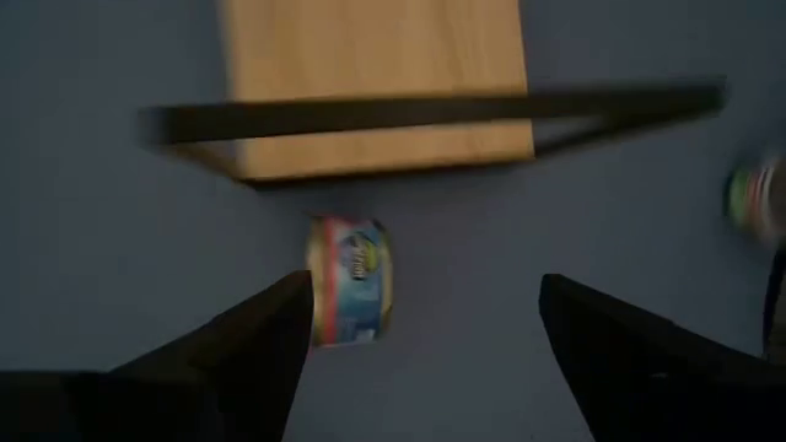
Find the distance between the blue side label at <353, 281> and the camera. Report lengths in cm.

22.3 cm

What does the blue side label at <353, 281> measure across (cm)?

2.6 cm

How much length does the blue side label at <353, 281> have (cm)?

7.0 cm

